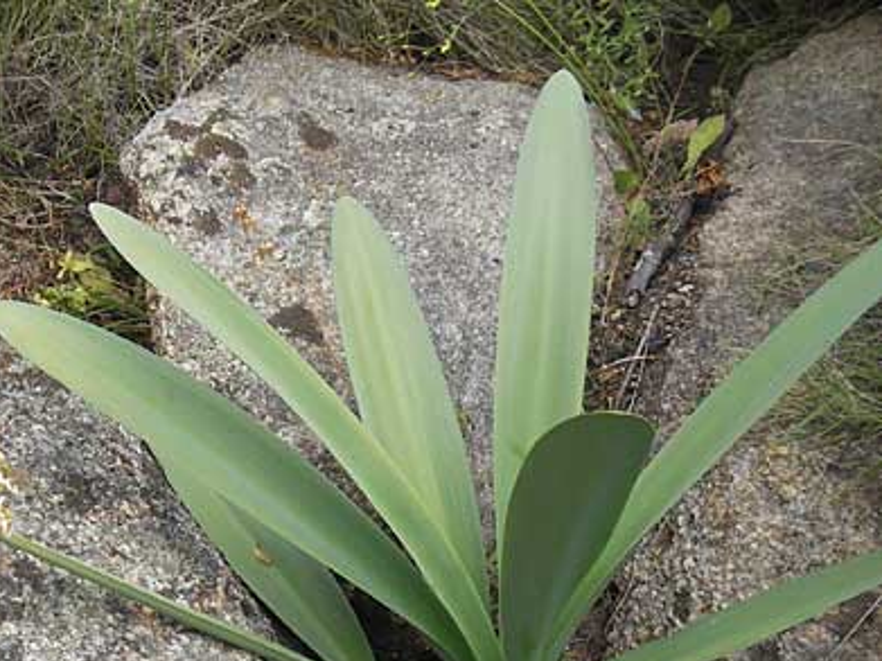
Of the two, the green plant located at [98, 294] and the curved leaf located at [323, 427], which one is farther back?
green plant
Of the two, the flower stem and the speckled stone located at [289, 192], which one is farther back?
speckled stone
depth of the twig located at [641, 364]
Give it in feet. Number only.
6.1
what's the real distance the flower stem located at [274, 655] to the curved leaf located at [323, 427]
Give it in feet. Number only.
0.5
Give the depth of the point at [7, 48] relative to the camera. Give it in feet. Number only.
6.8
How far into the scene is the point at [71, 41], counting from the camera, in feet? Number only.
6.8
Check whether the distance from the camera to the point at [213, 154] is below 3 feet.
No.
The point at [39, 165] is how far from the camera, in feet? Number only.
6.9
